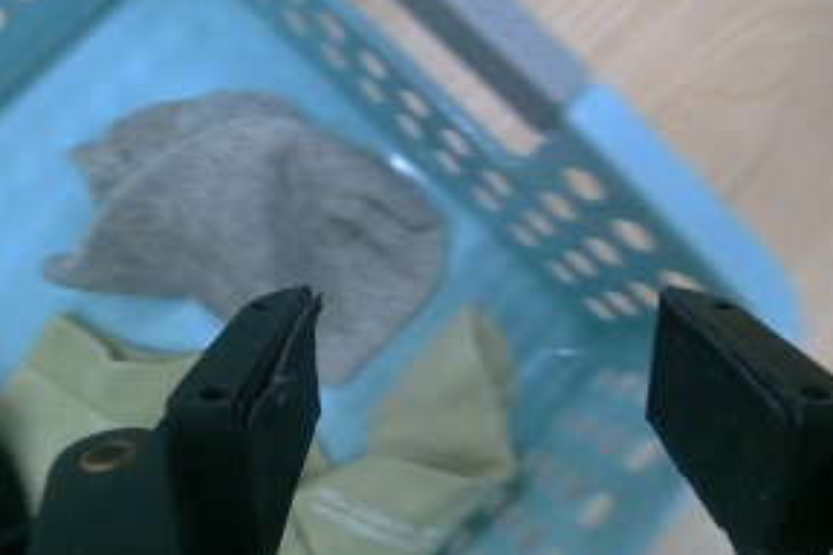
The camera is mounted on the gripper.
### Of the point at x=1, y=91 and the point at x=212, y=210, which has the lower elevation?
The point at x=1, y=91.

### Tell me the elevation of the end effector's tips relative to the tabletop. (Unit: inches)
3.3 inches.

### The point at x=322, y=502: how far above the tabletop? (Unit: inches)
0.9 inches.

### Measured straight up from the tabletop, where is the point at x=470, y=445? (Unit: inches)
1.3 inches.

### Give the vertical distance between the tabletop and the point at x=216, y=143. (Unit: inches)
1.4 inches.

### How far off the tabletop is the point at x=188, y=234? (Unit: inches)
1.1 inches.

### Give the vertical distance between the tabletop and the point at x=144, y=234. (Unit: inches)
1.1 inches.

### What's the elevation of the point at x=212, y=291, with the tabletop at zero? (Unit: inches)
0.6 inches.

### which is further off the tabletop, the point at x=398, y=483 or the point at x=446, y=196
The point at x=398, y=483.

